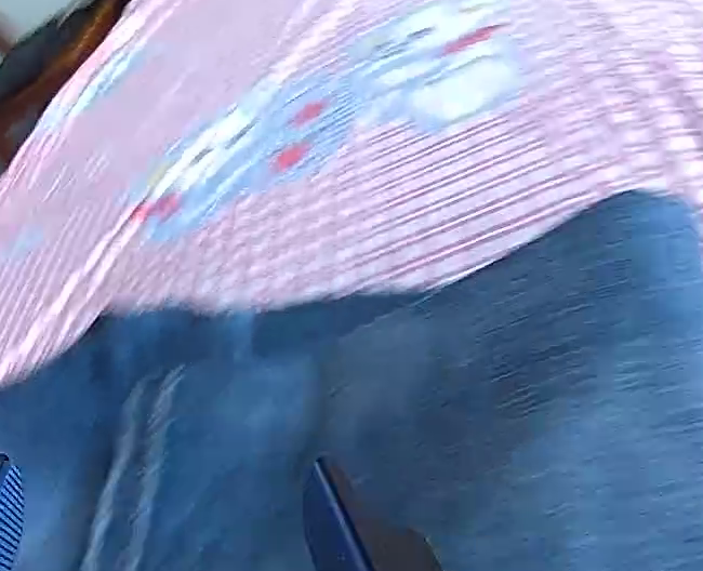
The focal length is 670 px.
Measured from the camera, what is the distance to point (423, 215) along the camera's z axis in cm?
29.5

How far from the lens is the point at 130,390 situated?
27.9 centimetres

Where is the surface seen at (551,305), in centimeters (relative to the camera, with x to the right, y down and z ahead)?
(6.3, 0.6, 20.3)

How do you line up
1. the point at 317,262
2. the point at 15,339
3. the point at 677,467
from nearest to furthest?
the point at 677,467, the point at 317,262, the point at 15,339

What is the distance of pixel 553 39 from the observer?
345mm

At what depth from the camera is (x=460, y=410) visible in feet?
0.641

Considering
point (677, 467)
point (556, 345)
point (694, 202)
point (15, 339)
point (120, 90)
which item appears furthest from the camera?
point (120, 90)

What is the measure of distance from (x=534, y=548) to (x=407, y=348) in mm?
78

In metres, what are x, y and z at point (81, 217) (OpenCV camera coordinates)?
(-0.208, -0.054, 0.490)

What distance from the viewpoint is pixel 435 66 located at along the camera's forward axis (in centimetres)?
38.2

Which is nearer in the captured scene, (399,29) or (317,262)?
(317,262)

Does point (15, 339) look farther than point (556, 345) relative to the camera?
Yes

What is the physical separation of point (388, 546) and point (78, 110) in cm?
77.0

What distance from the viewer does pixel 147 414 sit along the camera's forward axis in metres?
0.248

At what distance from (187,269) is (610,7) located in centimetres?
28.6

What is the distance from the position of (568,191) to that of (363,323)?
0.102 metres

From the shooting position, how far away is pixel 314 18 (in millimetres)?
545

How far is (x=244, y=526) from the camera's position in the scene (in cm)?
21.2

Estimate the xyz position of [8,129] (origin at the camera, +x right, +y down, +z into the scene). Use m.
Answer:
(-0.778, -0.376, 1.379)

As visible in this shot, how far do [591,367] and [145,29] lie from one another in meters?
0.851

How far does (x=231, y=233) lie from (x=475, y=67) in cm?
16.7

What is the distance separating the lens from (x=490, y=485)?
7.03 inches

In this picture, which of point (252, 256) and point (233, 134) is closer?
point (252, 256)
